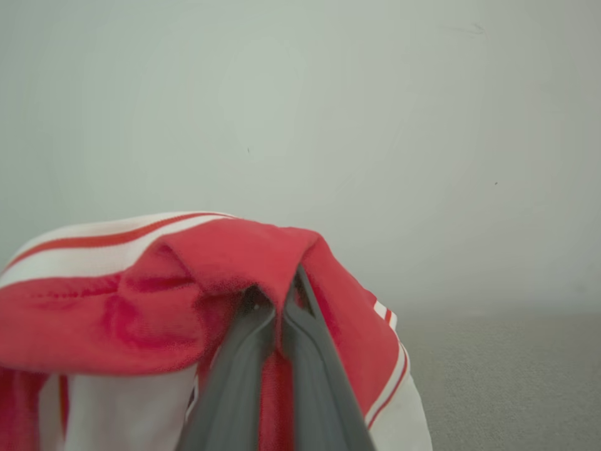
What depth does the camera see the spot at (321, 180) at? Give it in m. It's roughly 0.640 m from the lens.
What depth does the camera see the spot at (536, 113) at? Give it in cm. The spot at (536, 113) sits about 62.7 cm away.
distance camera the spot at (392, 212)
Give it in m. 0.669 m, roughly.
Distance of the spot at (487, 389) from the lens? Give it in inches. Roughly 13.9 in from the viewpoint.
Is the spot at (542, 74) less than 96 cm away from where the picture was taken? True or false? true
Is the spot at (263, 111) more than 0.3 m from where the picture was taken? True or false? true
